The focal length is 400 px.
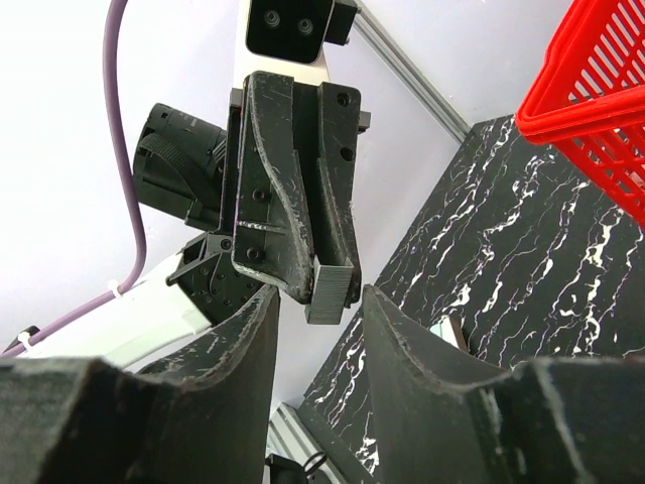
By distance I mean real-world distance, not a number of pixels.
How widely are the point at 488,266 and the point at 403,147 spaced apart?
375 millimetres

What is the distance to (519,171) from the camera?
0.69 meters

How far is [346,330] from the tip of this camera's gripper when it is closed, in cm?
67.1

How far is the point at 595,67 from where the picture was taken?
15.17 inches

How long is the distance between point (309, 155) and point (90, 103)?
0.61 m

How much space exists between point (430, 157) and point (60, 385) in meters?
0.94

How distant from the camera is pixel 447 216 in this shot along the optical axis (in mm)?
766

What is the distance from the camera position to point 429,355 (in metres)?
0.08

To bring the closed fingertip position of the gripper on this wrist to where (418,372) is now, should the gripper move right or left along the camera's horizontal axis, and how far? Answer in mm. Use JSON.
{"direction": "right", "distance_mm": 18}

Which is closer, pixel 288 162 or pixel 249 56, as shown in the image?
pixel 288 162

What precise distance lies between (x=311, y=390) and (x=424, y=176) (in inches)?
20.68

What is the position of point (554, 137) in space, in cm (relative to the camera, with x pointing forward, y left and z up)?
(32.8, -19.1, 9.1)

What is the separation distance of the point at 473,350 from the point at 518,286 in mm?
108

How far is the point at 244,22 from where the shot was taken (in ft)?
0.69

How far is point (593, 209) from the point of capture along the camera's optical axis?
1.727 ft

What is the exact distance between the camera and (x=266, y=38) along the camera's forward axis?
0.693ft

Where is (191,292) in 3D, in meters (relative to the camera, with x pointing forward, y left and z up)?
(0.301, 0.103, -0.036)

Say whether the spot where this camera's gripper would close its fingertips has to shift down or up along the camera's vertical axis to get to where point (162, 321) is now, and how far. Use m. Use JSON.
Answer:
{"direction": "down", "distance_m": 0.040}

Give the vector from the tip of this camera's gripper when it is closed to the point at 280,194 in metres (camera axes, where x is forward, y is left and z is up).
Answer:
(0.016, 0.017, 0.041)

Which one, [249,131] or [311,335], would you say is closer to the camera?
[249,131]

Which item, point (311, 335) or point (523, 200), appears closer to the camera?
point (523, 200)

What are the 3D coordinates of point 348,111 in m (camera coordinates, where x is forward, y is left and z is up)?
(0.204, -0.011, 0.070)

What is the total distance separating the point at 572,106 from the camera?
0.30 metres

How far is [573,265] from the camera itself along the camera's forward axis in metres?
0.50

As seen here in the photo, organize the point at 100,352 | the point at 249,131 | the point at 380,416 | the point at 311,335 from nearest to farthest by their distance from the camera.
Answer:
the point at 380,416 < the point at 249,131 < the point at 100,352 < the point at 311,335

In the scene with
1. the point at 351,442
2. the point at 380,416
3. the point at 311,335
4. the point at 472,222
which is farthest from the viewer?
the point at 311,335

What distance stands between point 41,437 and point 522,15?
2.514 feet
